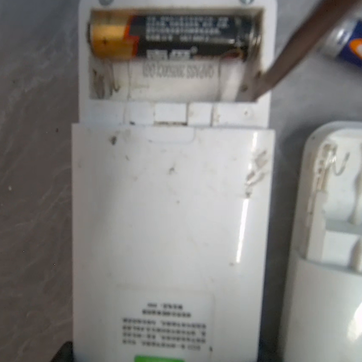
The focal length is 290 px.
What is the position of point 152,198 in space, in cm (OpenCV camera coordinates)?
(-0.8, 0.5, 7.8)

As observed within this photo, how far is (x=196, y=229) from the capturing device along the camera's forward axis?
78 millimetres

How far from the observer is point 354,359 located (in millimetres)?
76

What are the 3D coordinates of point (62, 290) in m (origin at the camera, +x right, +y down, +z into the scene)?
(-0.050, 0.043, 0.115)

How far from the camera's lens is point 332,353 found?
7.6 cm

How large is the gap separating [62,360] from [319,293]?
0.072 meters

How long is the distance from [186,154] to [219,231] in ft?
0.070

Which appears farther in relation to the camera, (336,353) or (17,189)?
(17,189)

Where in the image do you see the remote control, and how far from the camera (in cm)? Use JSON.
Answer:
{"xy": [171, 217], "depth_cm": 7.8}

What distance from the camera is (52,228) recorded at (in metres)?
0.113

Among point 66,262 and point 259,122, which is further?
point 66,262

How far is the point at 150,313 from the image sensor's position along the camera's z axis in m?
0.080

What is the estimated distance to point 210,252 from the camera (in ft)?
0.257

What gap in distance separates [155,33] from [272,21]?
3.0 centimetres

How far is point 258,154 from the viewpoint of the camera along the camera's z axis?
3.06 inches

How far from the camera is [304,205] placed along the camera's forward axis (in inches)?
3.36

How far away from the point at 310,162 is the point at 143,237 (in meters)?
0.051
